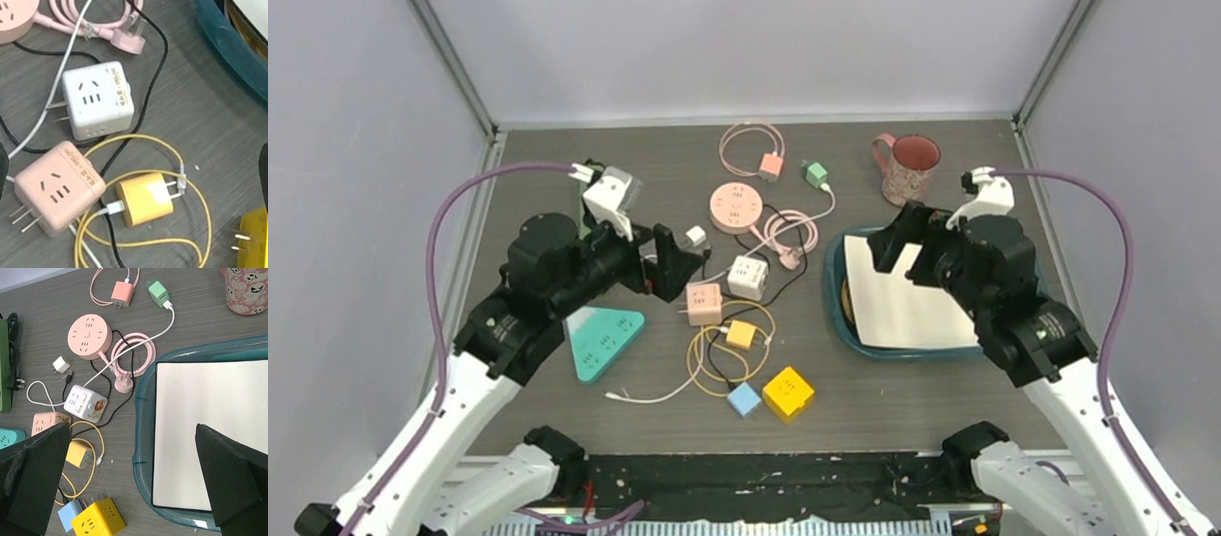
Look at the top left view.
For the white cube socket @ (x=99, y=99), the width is 6.0 cm.
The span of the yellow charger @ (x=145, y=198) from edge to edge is 4.3 cm.
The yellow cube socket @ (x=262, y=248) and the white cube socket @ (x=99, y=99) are 19.6 cm apart.
